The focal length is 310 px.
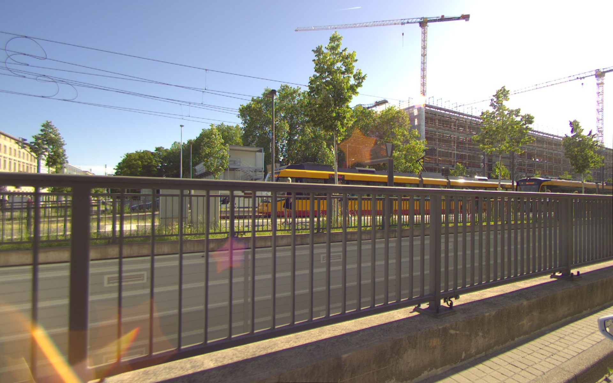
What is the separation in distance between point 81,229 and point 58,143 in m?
14.8

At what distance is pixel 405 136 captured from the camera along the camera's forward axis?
56711 millimetres

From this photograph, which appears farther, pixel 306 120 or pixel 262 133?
pixel 262 133

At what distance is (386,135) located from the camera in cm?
5779

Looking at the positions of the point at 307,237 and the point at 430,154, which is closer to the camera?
the point at 307,237

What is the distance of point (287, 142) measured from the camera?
184 feet

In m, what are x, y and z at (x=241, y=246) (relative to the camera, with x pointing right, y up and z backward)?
(-1.65, -1.23, -7.66)

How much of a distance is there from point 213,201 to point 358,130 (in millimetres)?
48837

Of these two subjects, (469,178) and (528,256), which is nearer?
(528,256)

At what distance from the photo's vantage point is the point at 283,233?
818cm

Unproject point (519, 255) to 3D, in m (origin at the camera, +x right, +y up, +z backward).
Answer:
(2.28, -0.64, -3.40)

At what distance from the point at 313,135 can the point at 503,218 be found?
175 feet

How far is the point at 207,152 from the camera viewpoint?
24.2 metres

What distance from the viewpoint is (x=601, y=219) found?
4.61 meters

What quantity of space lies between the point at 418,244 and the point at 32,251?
10071mm

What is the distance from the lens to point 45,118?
61.4 feet

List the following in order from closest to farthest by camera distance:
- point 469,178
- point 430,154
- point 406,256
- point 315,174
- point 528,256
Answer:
point 528,256 → point 406,256 → point 315,174 → point 469,178 → point 430,154

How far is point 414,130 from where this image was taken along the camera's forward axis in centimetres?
6433

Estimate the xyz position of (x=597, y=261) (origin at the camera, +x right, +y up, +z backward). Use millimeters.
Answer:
(4216, -951, -4590)

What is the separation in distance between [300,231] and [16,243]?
6.13 meters

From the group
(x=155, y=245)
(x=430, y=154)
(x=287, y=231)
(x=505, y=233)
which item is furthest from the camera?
(x=430, y=154)

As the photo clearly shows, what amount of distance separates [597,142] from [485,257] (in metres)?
14.8

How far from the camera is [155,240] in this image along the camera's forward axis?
6554mm
